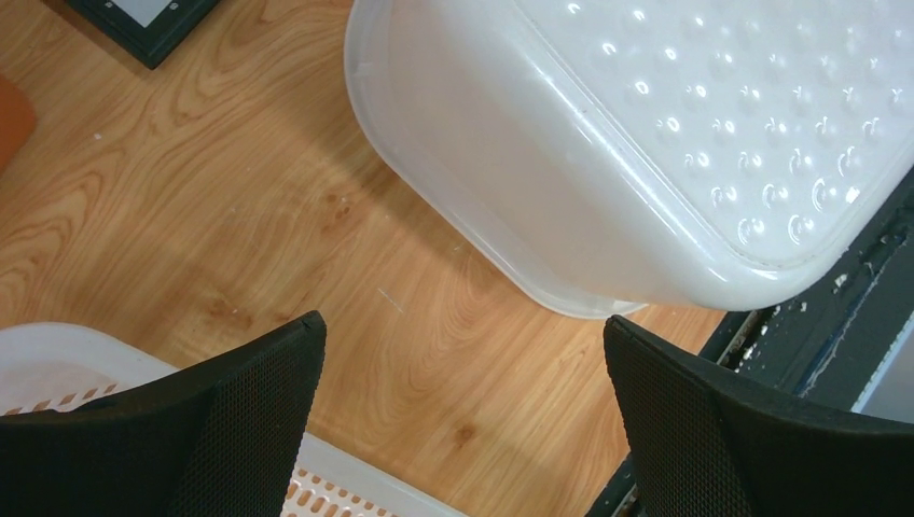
**If I wanted my jaws lined up with the container seen at (655, 145), how far would I slide sideways?**
Right 0.067 metres

**For the next grasp on the white perforated plastic basket seen at (68, 365), shift left or shift right?**
Left

**Measured only along the gripper's pointing direction, how far away from the fingertips is the container seen at (655, 145)?**
Approximately 0.057 metres

